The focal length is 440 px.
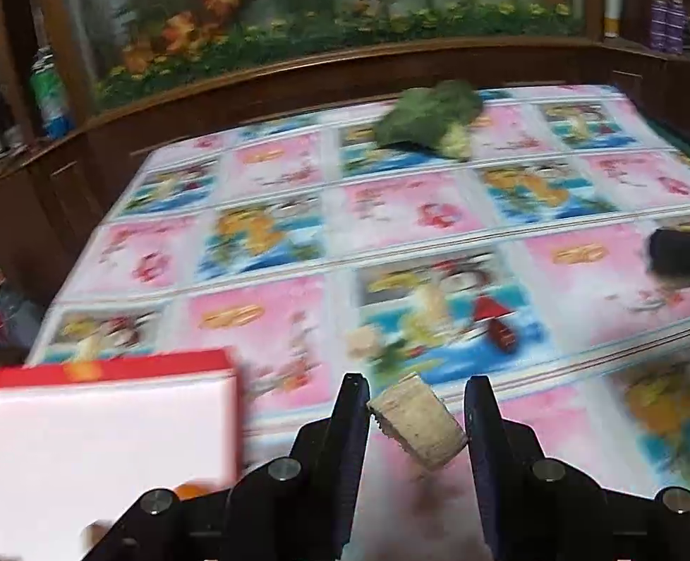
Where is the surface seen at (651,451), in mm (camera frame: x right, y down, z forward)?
(168, 99, 186)

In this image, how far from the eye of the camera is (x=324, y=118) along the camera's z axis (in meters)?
0.606

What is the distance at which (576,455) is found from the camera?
20.0 cm

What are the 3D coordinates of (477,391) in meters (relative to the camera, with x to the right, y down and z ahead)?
(0.034, 0.029, 0.108)

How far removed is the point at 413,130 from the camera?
48.7 cm

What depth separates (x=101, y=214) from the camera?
139.7 cm

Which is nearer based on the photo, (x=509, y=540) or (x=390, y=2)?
(x=509, y=540)

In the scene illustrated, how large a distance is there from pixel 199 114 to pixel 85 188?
1.625 ft

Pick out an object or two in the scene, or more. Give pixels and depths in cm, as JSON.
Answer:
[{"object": "tablecloth", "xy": [598, 291], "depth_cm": 29.0}, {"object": "tan chunk", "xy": [416, 430], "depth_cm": 10.0}]

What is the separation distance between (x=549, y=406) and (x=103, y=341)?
0.349 m

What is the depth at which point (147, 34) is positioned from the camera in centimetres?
113.1

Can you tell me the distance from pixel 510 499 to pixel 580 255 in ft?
1.011

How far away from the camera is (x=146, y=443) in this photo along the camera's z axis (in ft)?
0.811

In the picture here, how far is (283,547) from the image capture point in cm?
6.7

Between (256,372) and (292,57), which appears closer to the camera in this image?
(256,372)

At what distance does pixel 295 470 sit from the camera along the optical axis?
0.267 ft

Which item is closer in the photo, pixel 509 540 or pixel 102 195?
pixel 509 540

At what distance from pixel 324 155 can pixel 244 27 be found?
0.942 m
